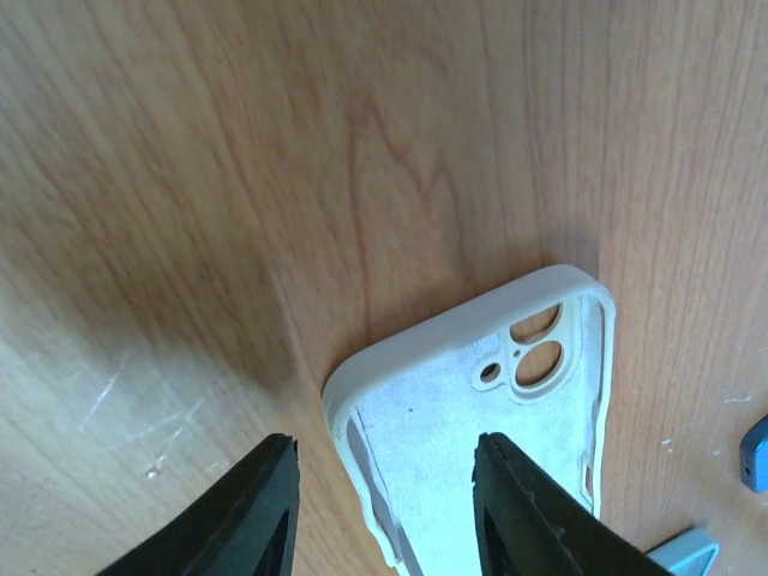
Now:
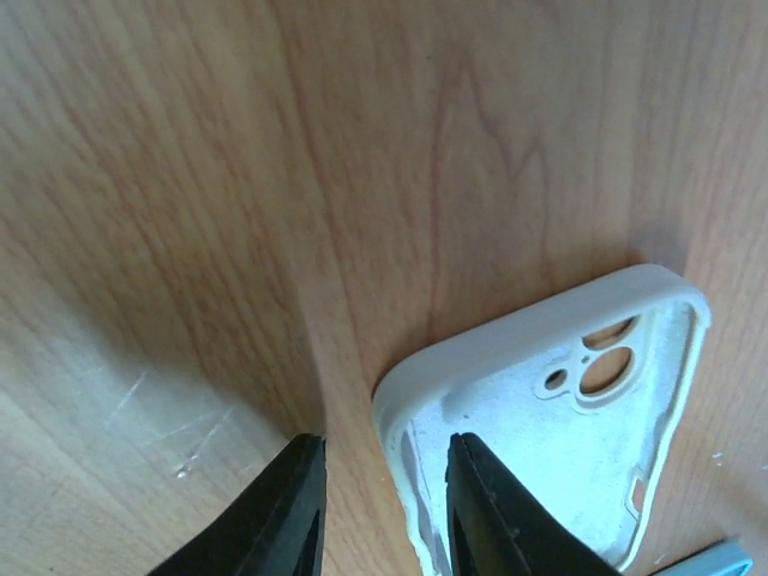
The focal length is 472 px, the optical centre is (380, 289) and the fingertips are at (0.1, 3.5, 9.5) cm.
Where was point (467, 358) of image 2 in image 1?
[401, 354]
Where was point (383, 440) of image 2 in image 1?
[332, 435]
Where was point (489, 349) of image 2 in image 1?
[419, 346]
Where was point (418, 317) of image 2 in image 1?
[355, 321]
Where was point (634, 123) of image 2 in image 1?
[526, 145]
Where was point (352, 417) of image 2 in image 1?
[304, 414]
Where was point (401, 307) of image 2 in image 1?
[339, 313]
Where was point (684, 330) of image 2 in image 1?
[599, 322]
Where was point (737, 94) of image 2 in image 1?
[614, 118]
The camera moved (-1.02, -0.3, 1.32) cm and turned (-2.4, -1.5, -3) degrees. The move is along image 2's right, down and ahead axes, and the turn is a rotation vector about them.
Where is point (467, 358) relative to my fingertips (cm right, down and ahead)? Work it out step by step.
Match in image 1: (401, 354)
Lens distortion: small
Corrected for the turn = (401, 354) rotated by (2.4, 1.5, 3) degrees = (410, 335)
Shift in x = 410 − 467 = -57 px
Pixels from centre = 410 − 380 = 30 px
Depth = (focal length × move right − pixels from centre × move ahead) ÷ shift = (472 × (-1.02) − 30 × 1.32) ÷ (-57) = (-481.44 − 39.6) ÷ (-57) = -521.04 ÷ (-57) = 9.1 cm
Right of the camera = (x − centre x) × depth ÷ focal length = (467 − 380) × 9.1 ÷ 472 = 1.7 cm
Down from the camera = (y − centre y) × depth ÷ focal length = (358 − 289) × 9.1 ÷ 472 = 1.3 cm
From the fingertips = (right, down, depth) − fingertips = (1.7, 1.3, 9.1) − (0.1, 3.5, 9.5) = (1.6, -2.2, -0.4) cm
Is that point where the fingertips would close? no
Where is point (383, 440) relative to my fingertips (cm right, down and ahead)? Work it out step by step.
Match in image 1: (332, 435)
Lens distortion: small
Corrected for the turn = (332, 435) rotated by (2.4, 1.5, 3) degrees = (338, 411)
Shift in x = 338 − 383 = -45 px
Pixels from centre = 338 − 380 = -42 px
Depth = (focal length × move right − pixels from centre × move ahead) ÷ shift = (472 × (-1.02) − (-42) × 1.32) ÷ (-45) = (-481.44 − (-55.44)) ÷ (-45) = -426 ÷ (-45) = 9.5 cm
Right of the camera = (x − centre x) × depth ÷ focal length = (383 − 380) × 9.5 ÷ 472 = 0.1 cm
Down from the camera = (y − centre y) × depth ÷ focal length = (440 − 289) × 9.5 ÷ 472 = 3.0 cm
From the fingertips = (right, down, depth) − fingertips = (0.1, 3.0, 9.5) − (0.1, 3.5, 9.5) = (0.0, -0.5, 0.0) cm
Is that point where the fingertips would close? yes
